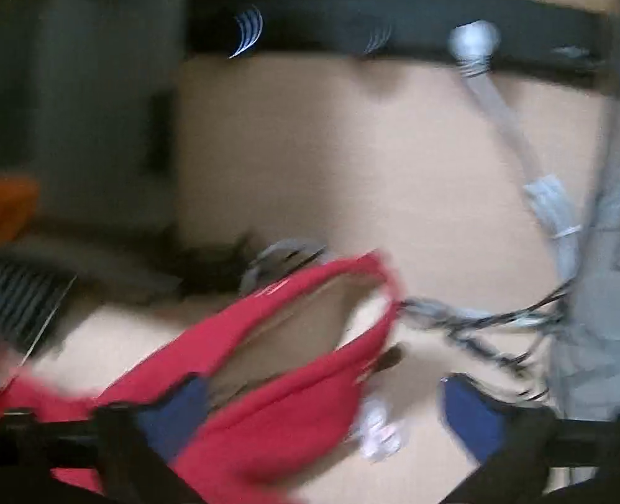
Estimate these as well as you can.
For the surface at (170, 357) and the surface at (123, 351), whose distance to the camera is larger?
the surface at (123, 351)
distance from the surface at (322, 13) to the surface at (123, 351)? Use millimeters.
430 mm
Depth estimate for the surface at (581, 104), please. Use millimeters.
452 mm
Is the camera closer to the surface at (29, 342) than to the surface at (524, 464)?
no
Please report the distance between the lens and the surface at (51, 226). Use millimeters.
449 mm
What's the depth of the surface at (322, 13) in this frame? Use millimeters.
480 mm
